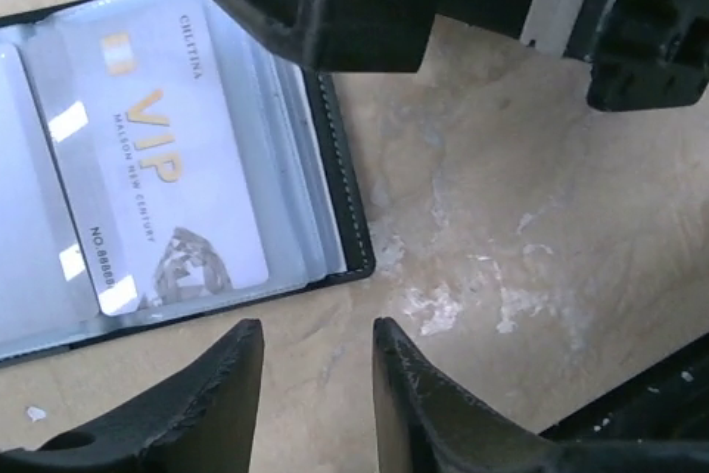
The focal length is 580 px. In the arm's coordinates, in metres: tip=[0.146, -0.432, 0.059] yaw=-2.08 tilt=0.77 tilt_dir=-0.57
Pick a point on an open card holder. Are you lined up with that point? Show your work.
Open card holder: at (106, 186)
Spot straight below the gripper: (314, 301)
Gap right in the image ~ -0.061 m
Gap up in the image ~ 0.038 m
Image right, in the arm's axes = (cos(yaw), sin(yaw)) = (cos(-2.08), sin(-2.08)) = (-0.487, -0.873)
Image up, in the arm's axes = (-sin(yaw), cos(yaw)) = (0.873, -0.487)
Move = gap right * image right + gap up * image up = -0.061 * (-0.487, -0.873) + 0.038 * (0.873, -0.487) = (0.063, 0.035) m
Goal = tip + move = (0.146, -0.432) + (0.063, 0.035) = (0.209, -0.397) m
Length of the move = sqrt(0.063**2 + 0.035**2) = 0.072 m
Lined up (within 0.02 m)? 0.072 >= 0.02, so no
